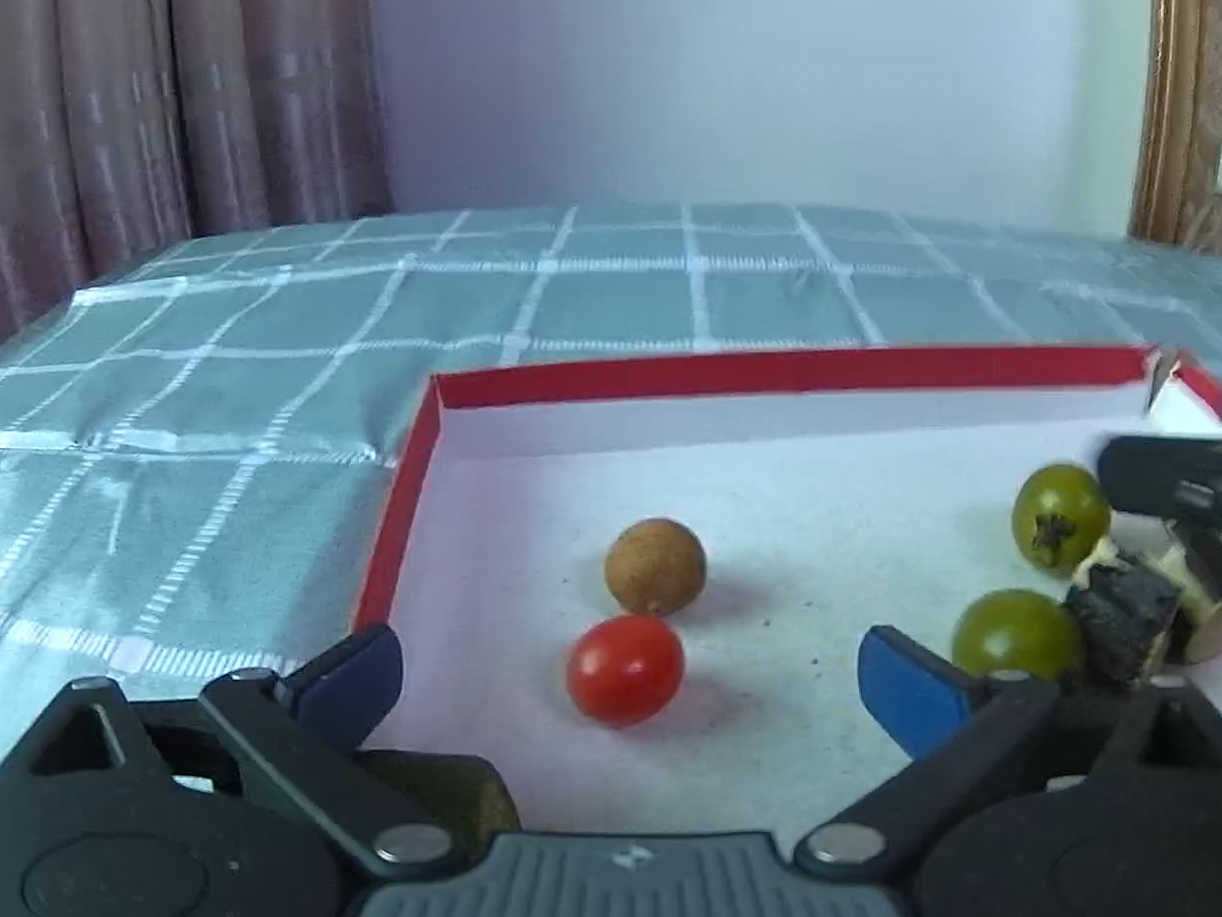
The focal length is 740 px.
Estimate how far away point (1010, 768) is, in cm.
7.3
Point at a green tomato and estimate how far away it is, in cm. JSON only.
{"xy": [1010, 628], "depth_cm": 15.1}
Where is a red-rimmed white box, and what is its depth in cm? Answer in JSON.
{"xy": [846, 490], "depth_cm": 24.4}
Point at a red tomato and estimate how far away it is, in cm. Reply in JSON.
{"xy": [627, 664], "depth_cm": 15.1}
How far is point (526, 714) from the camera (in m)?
0.169
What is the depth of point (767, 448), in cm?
26.4
